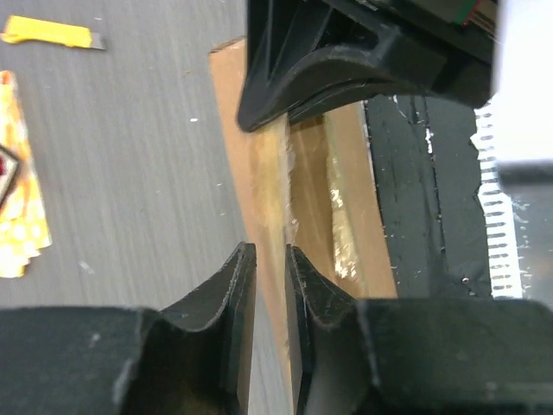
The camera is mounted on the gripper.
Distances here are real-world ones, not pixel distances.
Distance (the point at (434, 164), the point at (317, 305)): 32 cm
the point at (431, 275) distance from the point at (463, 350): 36 cm
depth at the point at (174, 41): 39 cm
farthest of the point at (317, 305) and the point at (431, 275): the point at (431, 275)
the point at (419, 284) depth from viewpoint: 36 cm
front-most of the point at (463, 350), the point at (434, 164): the point at (463, 350)
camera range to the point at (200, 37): 38 cm
